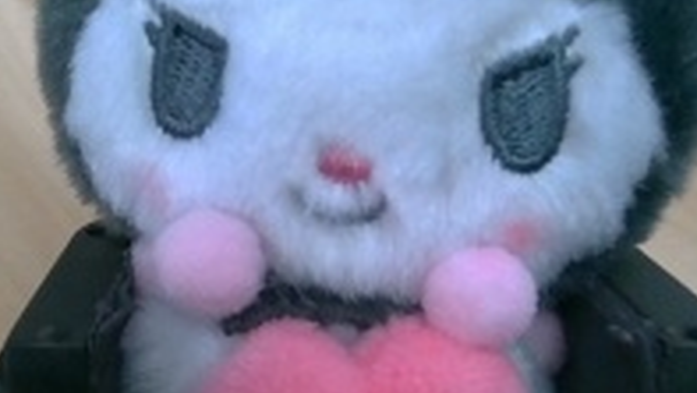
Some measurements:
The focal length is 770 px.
1. The surface at (567, 362) — depth, in inches?
It's 4 inches away.
2. The surface at (267, 277) — depth, in inches?
It's 3 inches away.
3. The small plush toy at (355, 207) — depth, in inches?
It's 3 inches away.
4. The surface at (376, 23) — depth, in inches?
It's 3 inches away.
5. The surface at (560, 58) — depth, in inches?
It's 3 inches away.
6. The surface at (603, 352) — depth, in inches?
It's 3 inches away.
